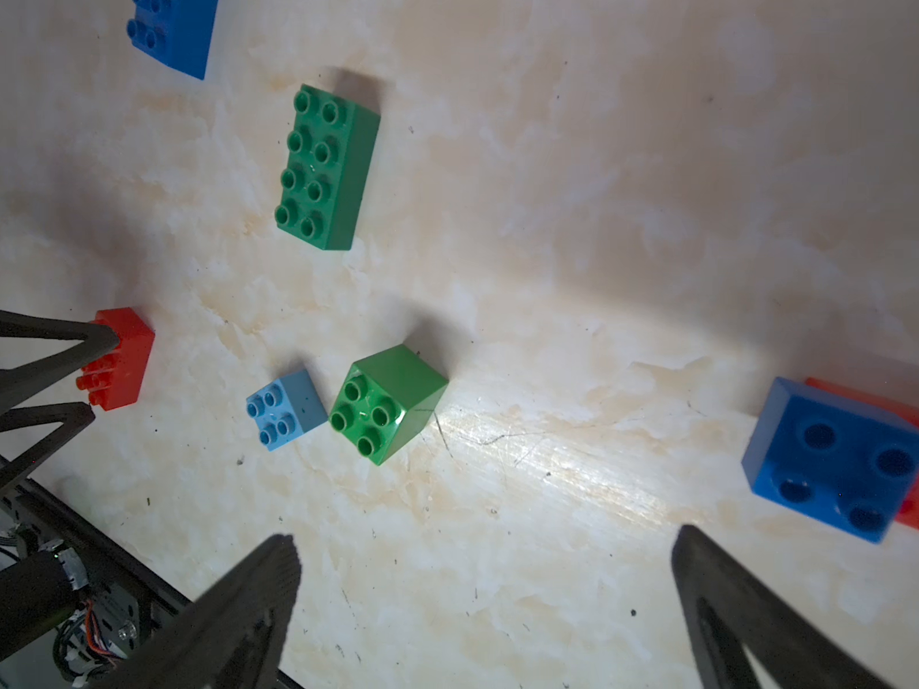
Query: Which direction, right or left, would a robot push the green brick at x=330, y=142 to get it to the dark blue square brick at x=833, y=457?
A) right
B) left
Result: A)
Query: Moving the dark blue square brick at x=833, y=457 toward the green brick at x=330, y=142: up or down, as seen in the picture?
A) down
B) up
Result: B)
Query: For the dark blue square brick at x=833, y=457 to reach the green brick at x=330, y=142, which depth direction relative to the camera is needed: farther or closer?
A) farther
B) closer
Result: A)
